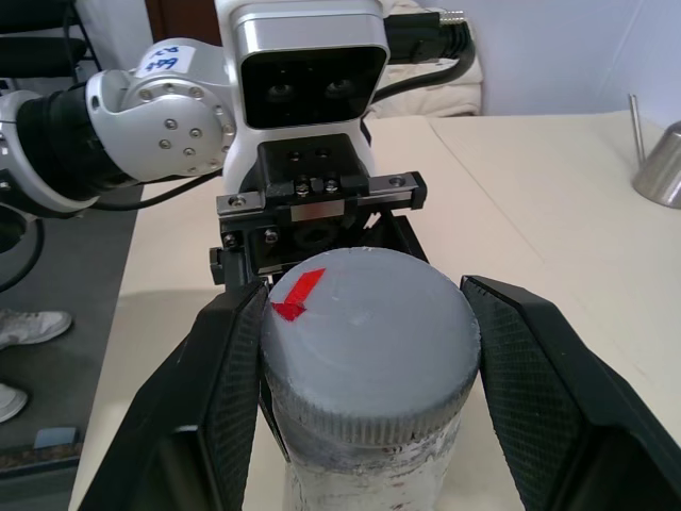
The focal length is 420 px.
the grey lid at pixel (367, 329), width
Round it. 5 centimeters
